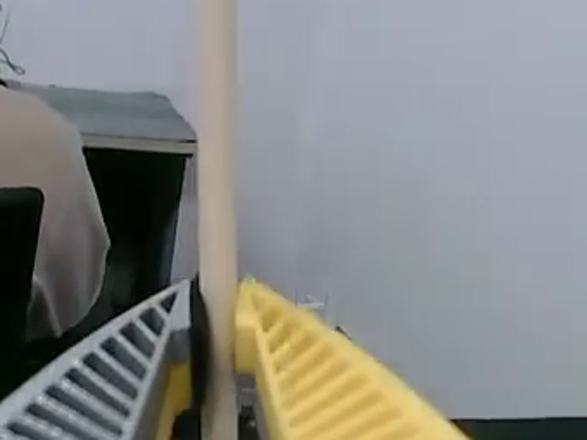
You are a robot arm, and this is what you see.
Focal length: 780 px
Which is closer: the spot at column 523, row 308, the spot at column 430, row 237? Answer: spot at column 523, row 308
what's the real distance the spot at column 523, row 308 to the spot at column 57, row 78
Measure in m. Leave out the unit. Answer: 1.13
Tell me how far into the scene the spot at column 480, row 249 sits, measured from the camera. Measure in m. Leave out the unit. Answer: 1.13
What distance is the spot at column 340, row 171 from the camera at? Measure in m. Leave out the unit. Answer: 1.47
what is distance of the spot at column 57, row 78 to the camera
Measure in m. Leave out the unit. Answer: 1.71
Which of the spot at column 16, row 240 and the spot at column 378, row 330 is at the greater distance from the camera? Answer: spot at column 378, row 330
